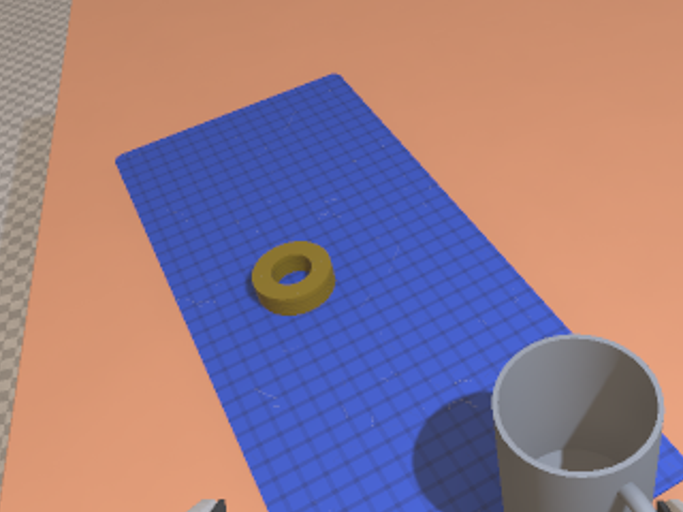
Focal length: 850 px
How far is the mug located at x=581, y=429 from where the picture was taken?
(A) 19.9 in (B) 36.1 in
A
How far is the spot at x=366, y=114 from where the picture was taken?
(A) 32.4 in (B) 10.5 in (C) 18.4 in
A
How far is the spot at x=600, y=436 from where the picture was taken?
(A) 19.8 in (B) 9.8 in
A
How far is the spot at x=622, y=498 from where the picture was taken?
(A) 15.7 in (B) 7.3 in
A
